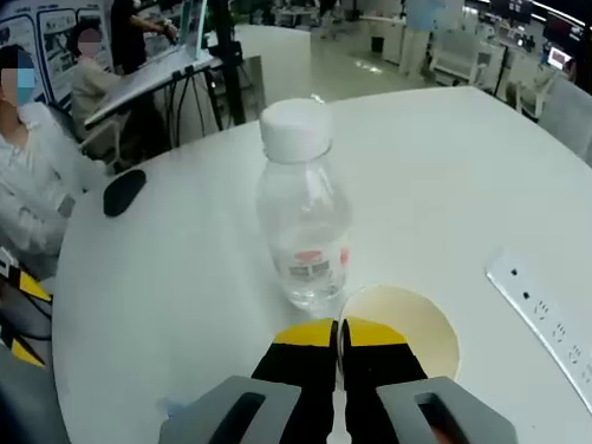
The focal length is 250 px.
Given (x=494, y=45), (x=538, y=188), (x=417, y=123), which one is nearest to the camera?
(x=538, y=188)

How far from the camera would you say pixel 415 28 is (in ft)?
7.536

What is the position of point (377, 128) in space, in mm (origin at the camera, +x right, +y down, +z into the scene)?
(146, -173, 417)

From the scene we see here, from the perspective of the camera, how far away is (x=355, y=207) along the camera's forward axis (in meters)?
0.297

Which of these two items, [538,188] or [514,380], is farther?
[538,188]

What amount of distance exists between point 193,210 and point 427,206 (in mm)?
309

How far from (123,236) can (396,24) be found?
4197 mm

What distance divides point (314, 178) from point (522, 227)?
0.326m

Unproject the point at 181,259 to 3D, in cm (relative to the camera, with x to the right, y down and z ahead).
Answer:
(-13.7, 4.5, 27.2)

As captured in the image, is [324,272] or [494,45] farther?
[494,45]

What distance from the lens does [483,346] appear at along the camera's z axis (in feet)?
0.540

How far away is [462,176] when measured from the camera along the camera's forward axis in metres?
0.315

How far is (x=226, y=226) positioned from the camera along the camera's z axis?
298 millimetres

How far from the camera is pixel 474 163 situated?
1.089 ft

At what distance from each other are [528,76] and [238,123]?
4.211 m

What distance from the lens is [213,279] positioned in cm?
25.2

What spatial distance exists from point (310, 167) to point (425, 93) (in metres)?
0.620

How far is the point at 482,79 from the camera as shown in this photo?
2.035 metres

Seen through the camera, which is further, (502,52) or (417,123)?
(502,52)

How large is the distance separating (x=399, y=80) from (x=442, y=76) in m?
0.619

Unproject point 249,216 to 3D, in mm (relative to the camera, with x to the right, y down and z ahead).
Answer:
(-57, -6, 305)

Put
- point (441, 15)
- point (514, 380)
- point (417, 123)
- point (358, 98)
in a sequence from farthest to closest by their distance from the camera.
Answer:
point (441, 15)
point (358, 98)
point (417, 123)
point (514, 380)

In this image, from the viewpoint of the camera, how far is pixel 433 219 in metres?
0.271
